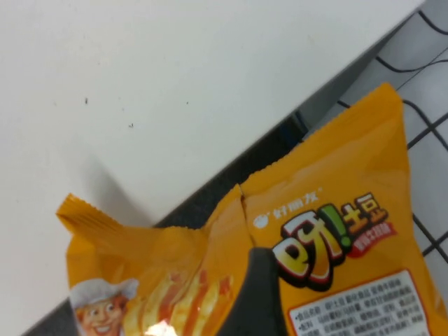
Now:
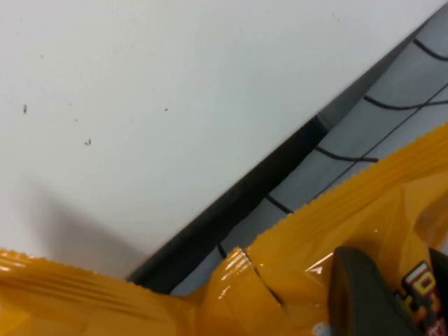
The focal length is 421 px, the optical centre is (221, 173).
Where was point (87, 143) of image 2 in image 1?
[130, 125]
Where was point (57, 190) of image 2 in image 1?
[107, 159]
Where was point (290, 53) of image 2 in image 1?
[280, 64]
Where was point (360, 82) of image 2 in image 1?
[333, 88]
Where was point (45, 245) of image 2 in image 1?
[98, 199]
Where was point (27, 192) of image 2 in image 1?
[85, 160]
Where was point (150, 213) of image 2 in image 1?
[175, 178]
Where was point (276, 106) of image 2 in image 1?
[270, 103]
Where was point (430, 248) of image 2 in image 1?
on the gripper
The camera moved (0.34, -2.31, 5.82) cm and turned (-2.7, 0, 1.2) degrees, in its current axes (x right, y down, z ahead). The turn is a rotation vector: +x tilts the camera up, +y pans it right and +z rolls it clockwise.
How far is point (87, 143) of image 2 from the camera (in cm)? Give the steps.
Same point in image 1: (130, 125)
Lens distortion: small
Corrected for the turn = (130, 125) rotated by (2.7, 0, -1.2) degrees = (128, 107)
Disparity in x = 128 - 87 = 41 px
Pixels from centre = 128 - 221 = -93 px
Depth = (focal length * move right - pixels from centre * move ahead) / disparity = (421 * 0.34 - (-93) * 5.82) / 41 = (143.14 - (-541.26)) / 41 = 684.4 / 41 = 16.7 cm
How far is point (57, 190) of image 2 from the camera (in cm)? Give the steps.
Same point in image 1: (107, 159)
Lens distortion: small
Corrected for the turn = (107, 159) rotated by (2.7, 0, -1.2) degrees = (106, 141)
Disparity in x = 106 - 57 = 49 px
Pixels from centre = 106 - 221 = -115 px
Depth = (focal length * move right - pixels from centre * move ahead) / disparity = (421 * 0.34 - (-115) * 5.82) / 49 = (143.14 - (-669.3)) / 49 = 812.44 / 49 = 16.6 cm
